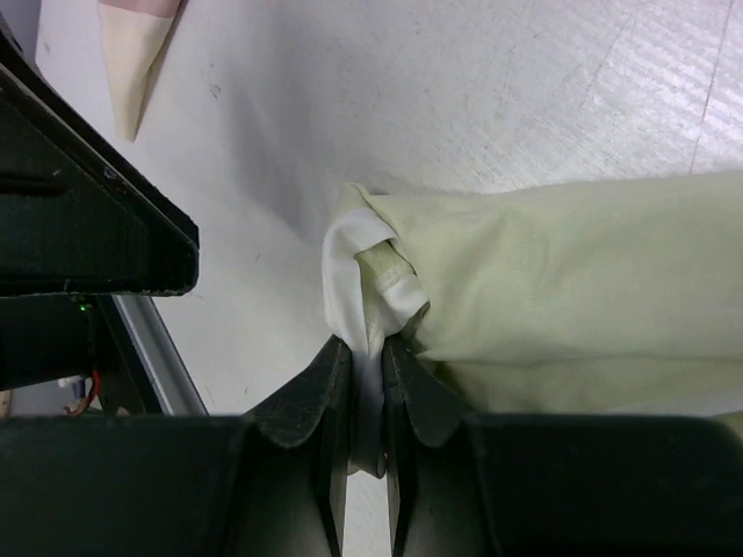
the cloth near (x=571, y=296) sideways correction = Right by 5 centimetres.
